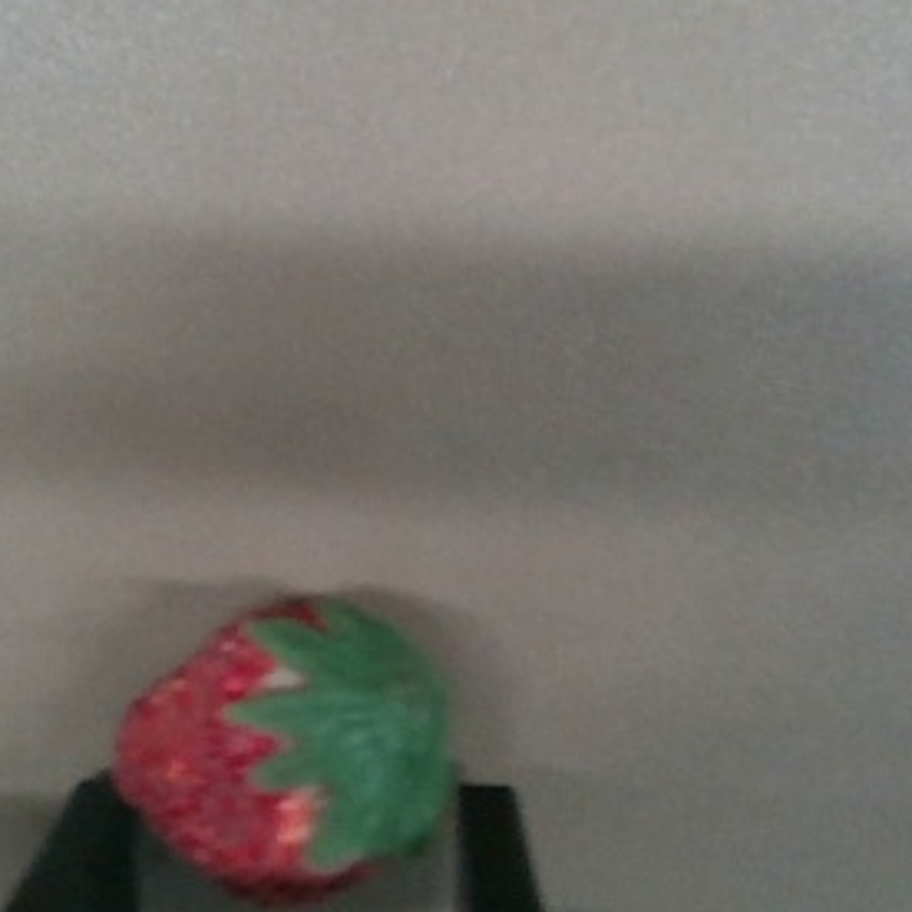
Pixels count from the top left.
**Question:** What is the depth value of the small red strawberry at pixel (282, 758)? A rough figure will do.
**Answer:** About 13 cm

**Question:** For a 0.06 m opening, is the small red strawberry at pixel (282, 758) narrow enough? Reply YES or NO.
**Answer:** YES

